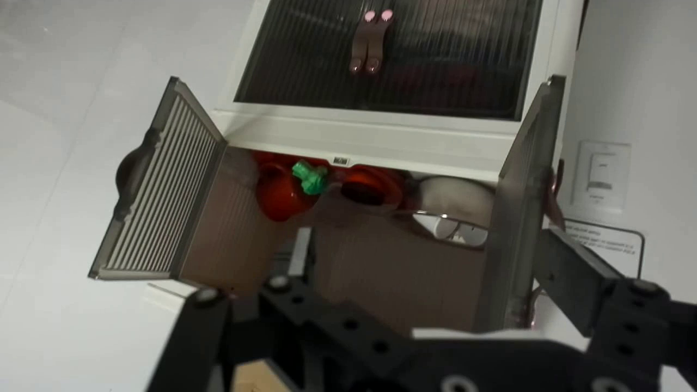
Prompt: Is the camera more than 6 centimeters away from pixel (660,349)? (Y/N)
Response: Y.

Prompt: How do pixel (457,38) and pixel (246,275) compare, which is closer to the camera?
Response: pixel (457,38)

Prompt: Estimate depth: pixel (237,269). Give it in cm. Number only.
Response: 70.4

